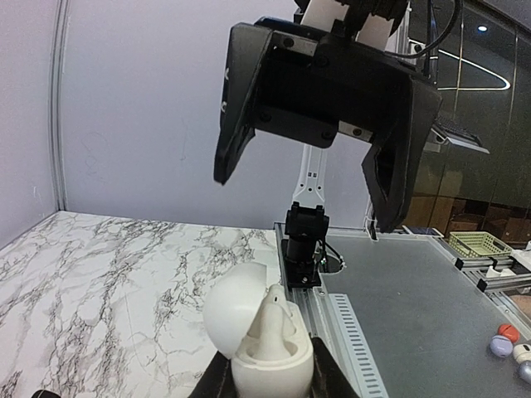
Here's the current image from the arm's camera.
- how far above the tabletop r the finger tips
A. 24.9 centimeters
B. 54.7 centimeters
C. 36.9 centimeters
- A
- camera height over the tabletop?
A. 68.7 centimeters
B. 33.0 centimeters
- B
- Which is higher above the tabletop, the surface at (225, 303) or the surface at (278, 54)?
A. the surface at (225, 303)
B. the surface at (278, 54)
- B
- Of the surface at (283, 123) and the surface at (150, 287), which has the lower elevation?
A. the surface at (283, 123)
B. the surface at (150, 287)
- B
